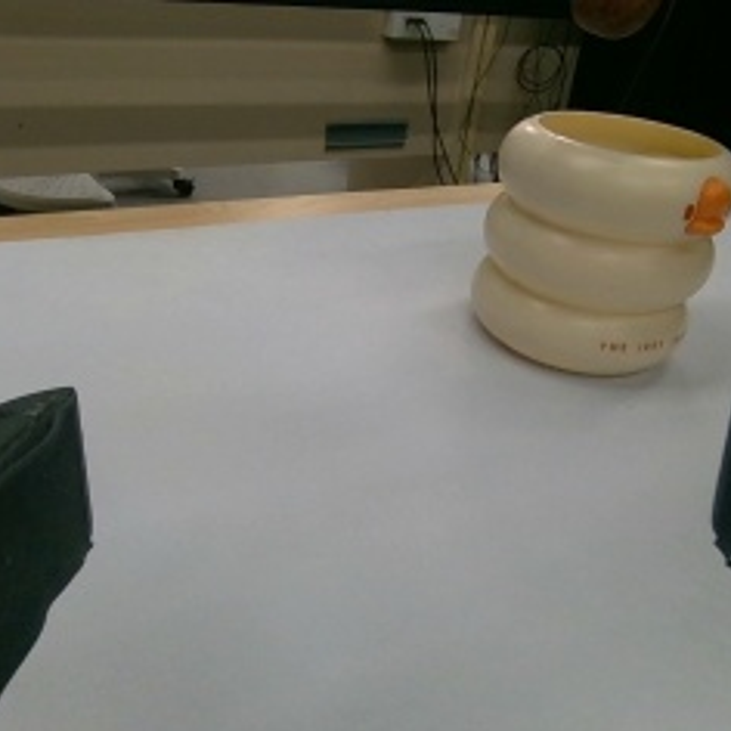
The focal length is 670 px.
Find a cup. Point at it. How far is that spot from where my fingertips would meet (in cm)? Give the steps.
Where the fingertips would meet: at (390, 410), depth ≈ 11.2 cm
Cup: at (608, 240), depth ≈ 27.7 cm
Forward = object depth - fingertip depth = 27.7 - 11.2 = 16.5 cm
Right of the fingertips ≈ 10.7 cm
Down from the fingertips ≈ -6.1 cm
Total distance = √(forward² + right² + down²) = √(16.5² + 10.7² + (-6.1)²) = 20.6 cm
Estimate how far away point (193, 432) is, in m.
0.26
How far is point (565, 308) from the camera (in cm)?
29.7
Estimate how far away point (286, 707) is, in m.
0.17
